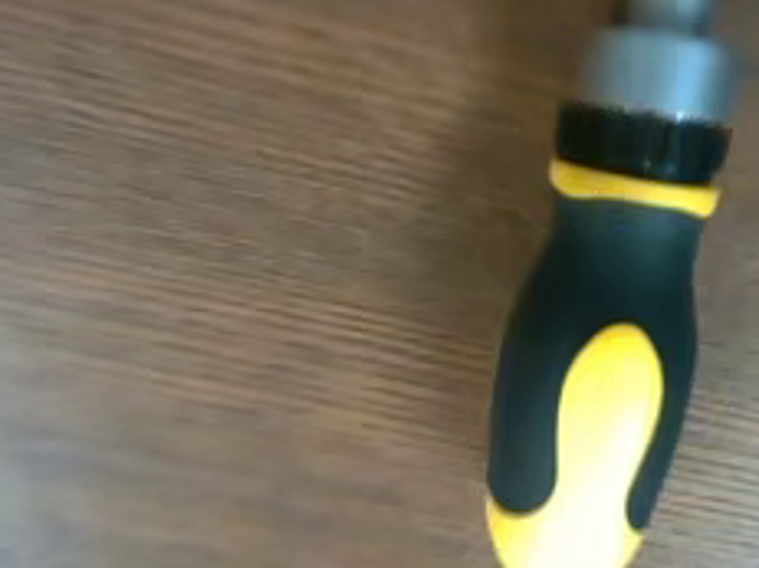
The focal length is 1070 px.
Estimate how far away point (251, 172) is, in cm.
16.6
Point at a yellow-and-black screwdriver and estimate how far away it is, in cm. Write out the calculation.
Location: (593, 369)
Edges: (558, 187), (705, 220)
Size in pixels = √((705 − 558)² + (220 − 187)²) = 151 px
Real size ≈ 2.1 cm
Depth = focal length × real size ÷ size in pixels = 1070 × 2.1 ÷ 151 = 14.9 cm
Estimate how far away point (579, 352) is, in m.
0.148
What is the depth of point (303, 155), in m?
0.166
